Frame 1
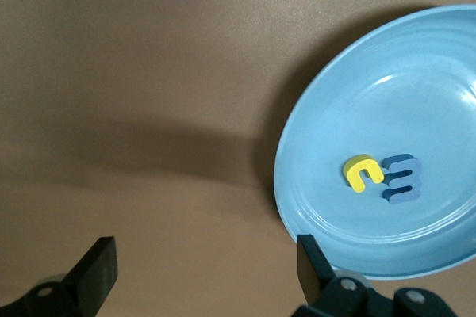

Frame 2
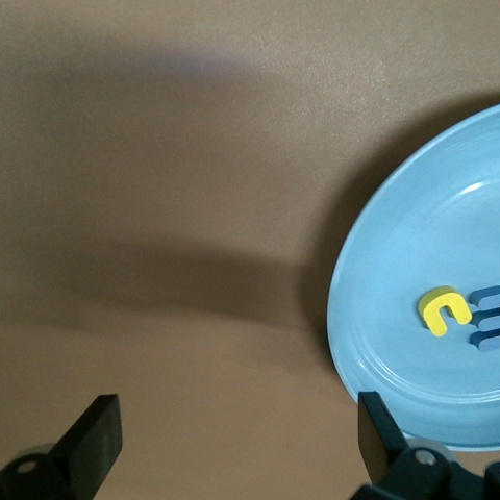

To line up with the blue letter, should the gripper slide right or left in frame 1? Right.
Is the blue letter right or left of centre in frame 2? Right.
